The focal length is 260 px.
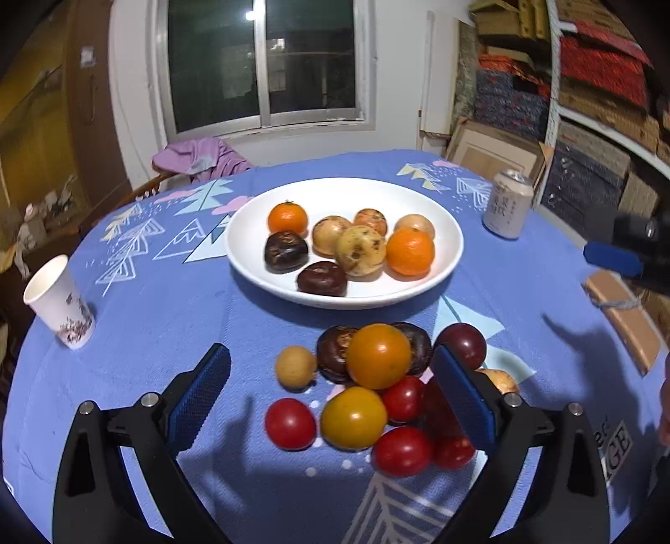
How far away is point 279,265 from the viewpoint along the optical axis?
0.232 metres

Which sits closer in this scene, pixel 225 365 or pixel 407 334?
pixel 225 365

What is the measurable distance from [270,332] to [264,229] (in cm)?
14.8

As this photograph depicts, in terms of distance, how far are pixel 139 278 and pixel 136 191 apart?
33.07 inches

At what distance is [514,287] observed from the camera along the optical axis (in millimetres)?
233

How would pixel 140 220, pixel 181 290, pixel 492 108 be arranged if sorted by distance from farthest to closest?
pixel 492 108
pixel 140 220
pixel 181 290

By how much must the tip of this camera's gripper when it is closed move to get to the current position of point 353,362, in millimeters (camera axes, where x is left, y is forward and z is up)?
(-12, 4, -12)

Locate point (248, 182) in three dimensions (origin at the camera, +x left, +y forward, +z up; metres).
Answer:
(0.153, 0.443, 0.175)

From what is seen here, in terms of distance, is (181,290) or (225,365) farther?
(181,290)

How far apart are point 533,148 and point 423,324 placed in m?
1.203

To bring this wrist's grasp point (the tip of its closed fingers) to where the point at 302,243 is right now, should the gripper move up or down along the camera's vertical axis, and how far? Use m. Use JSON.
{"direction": "up", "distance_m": 0.066}

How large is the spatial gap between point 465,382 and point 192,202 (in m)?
0.473

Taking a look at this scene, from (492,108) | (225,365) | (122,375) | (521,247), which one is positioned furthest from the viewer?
(492,108)

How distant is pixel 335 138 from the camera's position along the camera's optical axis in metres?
1.249

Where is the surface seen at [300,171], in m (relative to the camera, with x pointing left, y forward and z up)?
(0.061, 0.480, 0.207)

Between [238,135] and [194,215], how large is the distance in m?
1.033

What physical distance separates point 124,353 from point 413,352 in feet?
0.815

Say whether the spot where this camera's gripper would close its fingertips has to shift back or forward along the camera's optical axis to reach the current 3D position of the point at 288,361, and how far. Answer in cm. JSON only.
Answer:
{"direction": "forward", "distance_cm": 2.5}

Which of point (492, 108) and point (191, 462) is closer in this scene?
point (191, 462)

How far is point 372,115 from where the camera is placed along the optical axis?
122.6cm

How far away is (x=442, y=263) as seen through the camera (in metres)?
0.229

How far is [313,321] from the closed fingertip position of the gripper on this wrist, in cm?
8.0

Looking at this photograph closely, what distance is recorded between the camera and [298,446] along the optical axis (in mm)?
121

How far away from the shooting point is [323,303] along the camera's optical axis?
178 mm

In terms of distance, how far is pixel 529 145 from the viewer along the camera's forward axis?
807mm

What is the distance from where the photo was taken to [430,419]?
0.369 ft

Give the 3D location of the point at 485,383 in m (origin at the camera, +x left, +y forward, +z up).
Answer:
(-0.054, 0.073, -0.038)
